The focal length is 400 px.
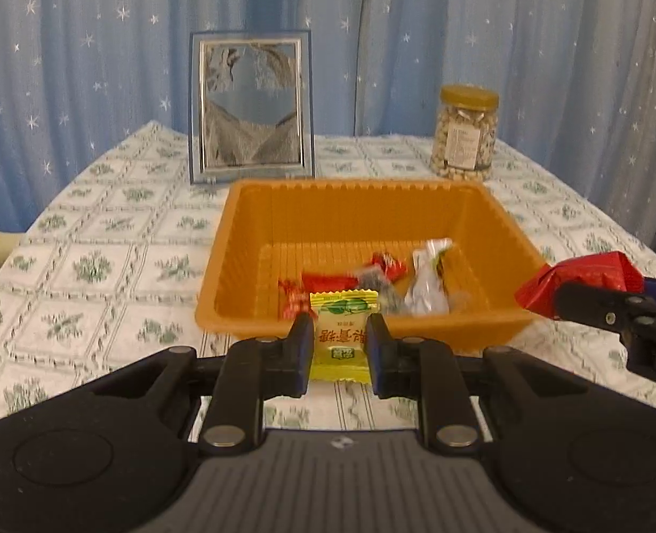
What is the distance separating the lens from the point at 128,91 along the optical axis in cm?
69.9

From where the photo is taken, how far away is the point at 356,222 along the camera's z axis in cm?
42.1

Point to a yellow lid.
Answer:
(470, 98)

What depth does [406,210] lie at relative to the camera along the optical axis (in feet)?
1.38

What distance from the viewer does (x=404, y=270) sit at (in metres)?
0.38

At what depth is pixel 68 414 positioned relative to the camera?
0.06 metres

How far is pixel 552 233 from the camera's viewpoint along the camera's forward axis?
456mm

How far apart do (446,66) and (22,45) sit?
0.94 m

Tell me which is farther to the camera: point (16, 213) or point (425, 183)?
point (16, 213)

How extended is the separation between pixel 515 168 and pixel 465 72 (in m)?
0.27

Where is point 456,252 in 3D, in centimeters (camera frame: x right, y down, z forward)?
(14.1, -1.4, 42.3)

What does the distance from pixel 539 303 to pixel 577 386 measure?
127 mm

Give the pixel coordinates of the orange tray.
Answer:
(245, 229)

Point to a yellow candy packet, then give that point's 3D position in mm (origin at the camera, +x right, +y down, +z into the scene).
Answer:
(342,336), at (5, 26, 148)

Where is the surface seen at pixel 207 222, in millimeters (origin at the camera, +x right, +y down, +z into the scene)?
(-142, -50, 454)

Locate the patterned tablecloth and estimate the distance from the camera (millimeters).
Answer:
(101,261), 380 millimeters

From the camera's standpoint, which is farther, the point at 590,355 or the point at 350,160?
the point at 350,160

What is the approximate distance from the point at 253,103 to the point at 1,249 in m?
0.71

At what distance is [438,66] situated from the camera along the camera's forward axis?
767 mm

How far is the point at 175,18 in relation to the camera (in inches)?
24.86

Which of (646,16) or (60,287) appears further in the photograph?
(646,16)
